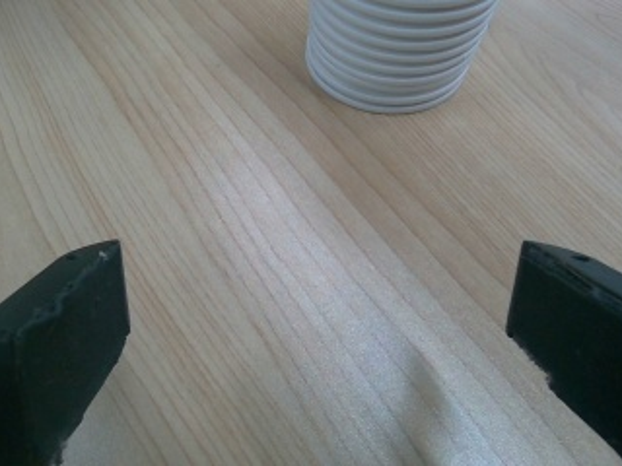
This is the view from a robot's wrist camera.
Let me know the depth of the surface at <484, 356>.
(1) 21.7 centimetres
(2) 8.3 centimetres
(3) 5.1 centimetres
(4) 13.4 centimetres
(4) 13.4 centimetres
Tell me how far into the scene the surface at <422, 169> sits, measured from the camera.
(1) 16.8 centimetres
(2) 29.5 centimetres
(1) 16.8 centimetres
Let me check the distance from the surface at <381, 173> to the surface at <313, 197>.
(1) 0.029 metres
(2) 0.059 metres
(1) 0.029 metres
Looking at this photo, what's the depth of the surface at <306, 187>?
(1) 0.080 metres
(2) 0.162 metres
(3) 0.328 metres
(2) 0.162 metres
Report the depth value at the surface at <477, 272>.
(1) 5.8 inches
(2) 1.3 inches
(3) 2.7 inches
(1) 5.8 inches
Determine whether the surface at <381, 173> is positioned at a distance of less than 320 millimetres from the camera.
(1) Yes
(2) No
(1) Yes
